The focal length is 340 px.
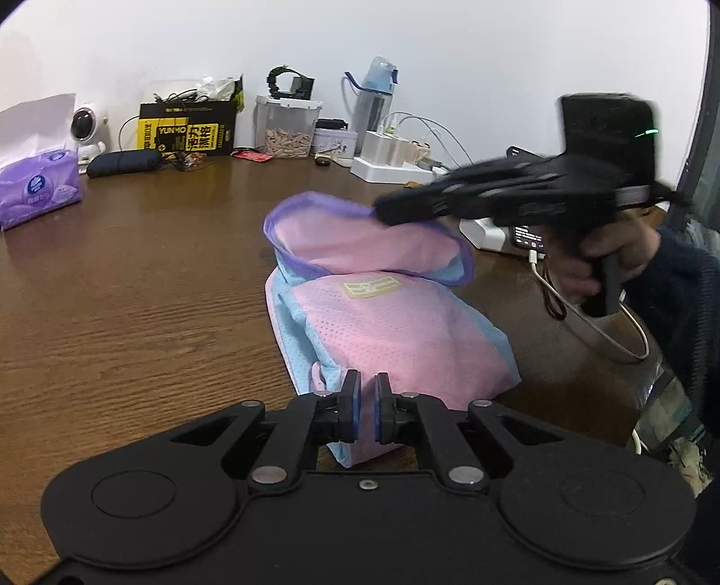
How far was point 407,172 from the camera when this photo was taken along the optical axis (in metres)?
0.601

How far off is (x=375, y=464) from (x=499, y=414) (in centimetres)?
9.7

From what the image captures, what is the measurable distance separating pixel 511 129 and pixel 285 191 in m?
0.882

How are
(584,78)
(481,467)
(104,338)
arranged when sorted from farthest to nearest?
(584,78)
(104,338)
(481,467)

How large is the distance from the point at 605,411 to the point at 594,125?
0.750 ft

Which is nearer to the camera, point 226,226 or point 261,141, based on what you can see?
point 226,226

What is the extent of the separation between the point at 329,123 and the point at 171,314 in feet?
1.924

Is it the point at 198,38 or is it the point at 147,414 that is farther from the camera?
the point at 198,38

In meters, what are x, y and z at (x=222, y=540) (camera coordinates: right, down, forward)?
(-0.023, 0.039, 0.040)

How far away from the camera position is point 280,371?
0.201 meters

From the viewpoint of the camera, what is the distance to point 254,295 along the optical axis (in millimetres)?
255

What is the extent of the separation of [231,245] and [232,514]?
296mm

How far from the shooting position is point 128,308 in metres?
0.208

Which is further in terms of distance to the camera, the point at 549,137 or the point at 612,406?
the point at 549,137

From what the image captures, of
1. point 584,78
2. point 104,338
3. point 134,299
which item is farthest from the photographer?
point 584,78

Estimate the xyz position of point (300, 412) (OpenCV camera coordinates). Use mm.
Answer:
(-19, 34, 92)

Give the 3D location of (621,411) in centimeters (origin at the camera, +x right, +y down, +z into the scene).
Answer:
(23.3, 10.5, 22.9)

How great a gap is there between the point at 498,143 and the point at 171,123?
94.3 centimetres

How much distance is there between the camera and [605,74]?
765mm

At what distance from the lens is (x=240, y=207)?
0.385m

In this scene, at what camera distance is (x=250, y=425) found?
0.081m

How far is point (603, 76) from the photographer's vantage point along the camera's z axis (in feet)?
2.529

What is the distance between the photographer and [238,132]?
60.3 cm
